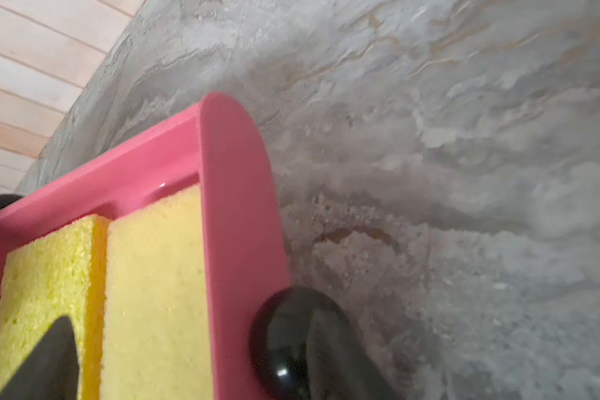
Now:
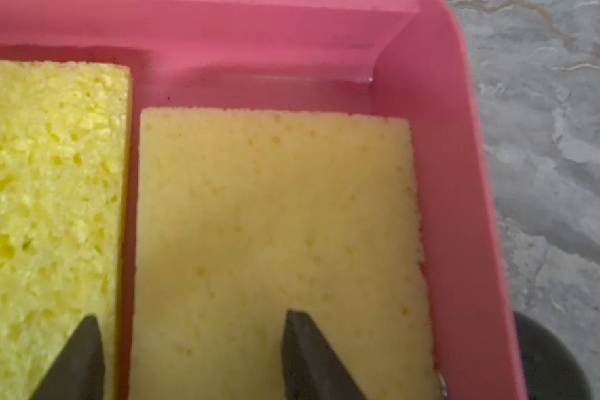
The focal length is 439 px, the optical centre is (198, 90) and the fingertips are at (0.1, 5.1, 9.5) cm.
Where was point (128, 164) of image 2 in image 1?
[94, 267]
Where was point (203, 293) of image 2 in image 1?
[131, 320]
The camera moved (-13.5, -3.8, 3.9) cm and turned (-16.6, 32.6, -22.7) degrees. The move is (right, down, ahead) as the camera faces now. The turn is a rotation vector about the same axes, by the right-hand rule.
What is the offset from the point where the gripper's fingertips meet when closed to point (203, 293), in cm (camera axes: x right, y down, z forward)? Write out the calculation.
In image 1: (131, 320)
Lens distortion: small
Corrected for the turn = (131, 320) rotated by (16.6, -32.6, 22.7) degrees = (-246, 117)
Shift in x = -246 - 203 = -449 px
Pixels from centre = -246 - 198 = -444 px
Depth = (focal length × move right - pixels from centre × move ahead) / shift = (439 × (-13.5) - (-444) × 3.9) / (-449) = (-5926.5 - (-1731.6)) / (-449) = -4194.9 / (-449) = 9.3 cm
Right of the camera ≈ 0.1 cm
Down from the camera ≈ 4.0 cm
Offset = (right, down, depth) - fingertips = (0.1, 4.0, 9.3) - (0.1, 5.1, 9.5) = (0.0, -1.1, -0.2) cm
Between the fingers? maybe
